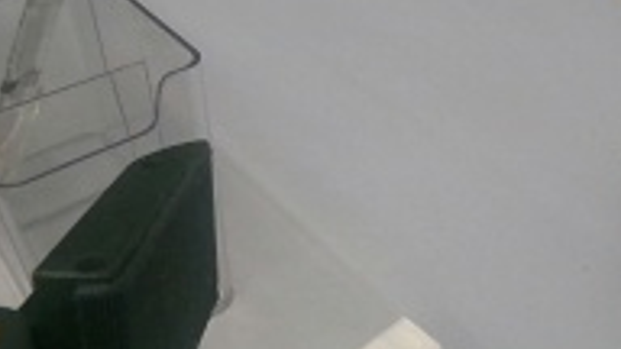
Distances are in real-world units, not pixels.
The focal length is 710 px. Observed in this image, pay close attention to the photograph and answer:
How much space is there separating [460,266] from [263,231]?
7.9cm

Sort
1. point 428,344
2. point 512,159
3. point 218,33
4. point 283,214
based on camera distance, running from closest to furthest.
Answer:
1. point 428,344
2. point 283,214
3. point 512,159
4. point 218,33

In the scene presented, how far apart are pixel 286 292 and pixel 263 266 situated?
0.050 feet

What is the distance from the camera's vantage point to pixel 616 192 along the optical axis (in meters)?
0.29

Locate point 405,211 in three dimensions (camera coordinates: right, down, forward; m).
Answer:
(0.040, 0.015, 0.290)

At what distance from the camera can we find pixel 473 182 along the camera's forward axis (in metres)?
0.30

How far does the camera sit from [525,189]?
0.30m

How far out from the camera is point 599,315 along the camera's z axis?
9.74 inches

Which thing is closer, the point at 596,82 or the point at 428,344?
the point at 428,344

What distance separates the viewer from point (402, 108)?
0.34 meters

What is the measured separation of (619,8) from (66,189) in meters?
0.36

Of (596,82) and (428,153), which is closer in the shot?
(428,153)

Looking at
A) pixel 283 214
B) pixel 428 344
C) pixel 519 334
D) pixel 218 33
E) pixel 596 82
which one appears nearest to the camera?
pixel 428 344

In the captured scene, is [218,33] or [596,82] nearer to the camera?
[596,82]

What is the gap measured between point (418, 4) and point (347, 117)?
4.93 inches

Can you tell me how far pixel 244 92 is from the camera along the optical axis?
0.36 m

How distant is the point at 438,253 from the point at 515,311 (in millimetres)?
37

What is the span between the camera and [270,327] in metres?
0.25

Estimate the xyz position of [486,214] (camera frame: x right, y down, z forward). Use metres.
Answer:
(0.073, 0.017, 0.287)

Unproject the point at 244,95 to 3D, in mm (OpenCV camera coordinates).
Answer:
(-33, -40, 357)

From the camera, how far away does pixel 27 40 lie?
0.821 feet

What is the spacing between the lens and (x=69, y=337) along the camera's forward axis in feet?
0.22

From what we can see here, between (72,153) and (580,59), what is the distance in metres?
0.27
